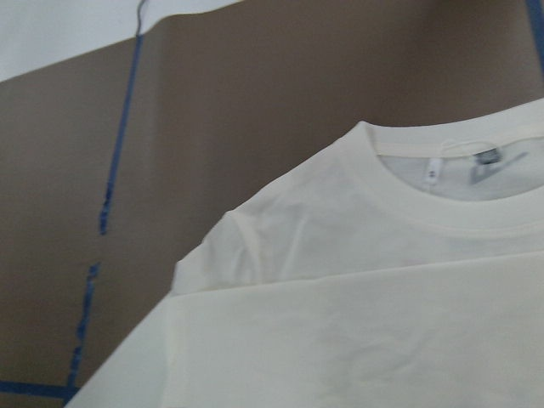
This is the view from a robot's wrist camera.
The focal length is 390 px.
- the collar @ [442, 162] camera distance: 288 mm.
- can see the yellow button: Nope.
- straight-line distance the point at [331, 58] to the point at [304, 389]: 277 mm.
